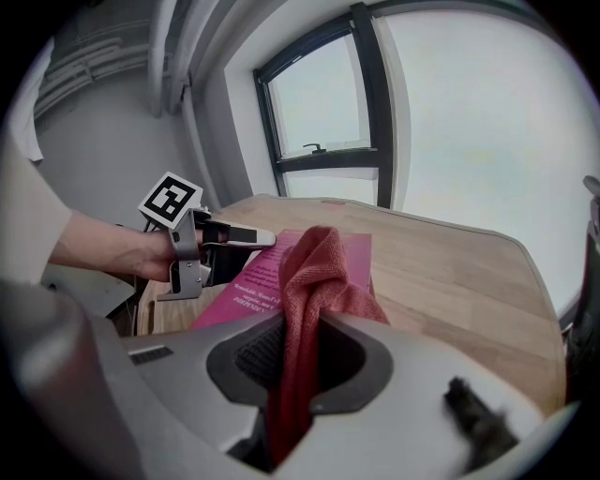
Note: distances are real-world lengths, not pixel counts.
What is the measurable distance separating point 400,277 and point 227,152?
149.4 cm

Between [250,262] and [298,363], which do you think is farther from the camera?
[250,262]

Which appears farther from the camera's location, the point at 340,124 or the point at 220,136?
the point at 220,136

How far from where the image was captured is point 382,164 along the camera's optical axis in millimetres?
606

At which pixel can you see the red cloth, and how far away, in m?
(314, 262), 0.099 m

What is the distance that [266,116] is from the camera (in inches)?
37.35

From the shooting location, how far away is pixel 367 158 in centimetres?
66.9

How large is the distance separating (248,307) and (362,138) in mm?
945

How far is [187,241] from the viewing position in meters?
0.14

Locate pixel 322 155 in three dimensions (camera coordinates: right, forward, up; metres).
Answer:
(0.142, 0.859, 0.552)

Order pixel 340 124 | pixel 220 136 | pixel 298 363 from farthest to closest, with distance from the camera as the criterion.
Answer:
pixel 220 136 → pixel 340 124 → pixel 298 363

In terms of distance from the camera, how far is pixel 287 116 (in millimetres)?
923

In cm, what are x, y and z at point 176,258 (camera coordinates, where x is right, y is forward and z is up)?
(-14.7, 13.5, -2.4)

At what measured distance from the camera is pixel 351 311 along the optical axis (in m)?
0.10

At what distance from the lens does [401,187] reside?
65.7 centimetres

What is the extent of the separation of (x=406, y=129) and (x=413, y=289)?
0.76m

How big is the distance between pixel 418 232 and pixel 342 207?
266mm

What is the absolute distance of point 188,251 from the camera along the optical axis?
0.14 metres
